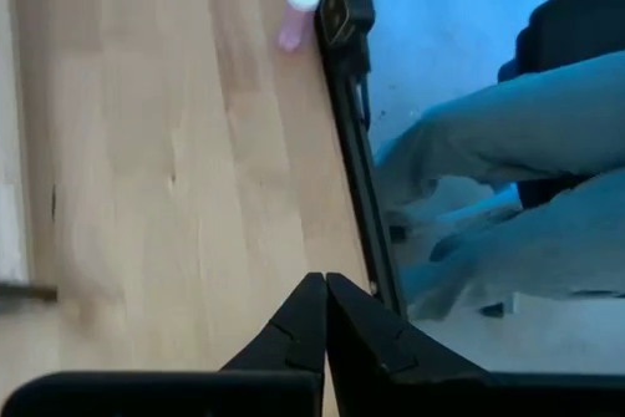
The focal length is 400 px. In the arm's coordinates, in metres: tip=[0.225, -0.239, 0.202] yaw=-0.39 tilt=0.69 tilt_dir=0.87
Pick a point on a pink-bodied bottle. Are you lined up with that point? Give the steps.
Pink-bodied bottle: at (290, 37)
Where the gripper would land if it went straight down: (233, 333)
Gap right in the image: about 0.038 m
Gap up in the image: about 0.253 m
Image right, in the arm's axes = (cos(yaw), sin(yaw)) = (cos(-0.39), sin(-0.39)) = (0.925, -0.380)
Image up, in the arm's axes = (-sin(yaw), cos(yaw)) = (0.380, 0.925)
Move = gap right * image right + gap up * image up = 0.038 * (0.925, -0.380) + 0.253 * (0.380, 0.925) = (0.131, 0.220) m
Goal = tip + move = (0.225, -0.239) + (0.131, 0.220) = (0.356, -0.019) m
Length of the move = sqrt(0.131^2 + 0.220^2) = 0.256 m
Lined up (within 0.02 m)? 0.256 >= 0.02, so no
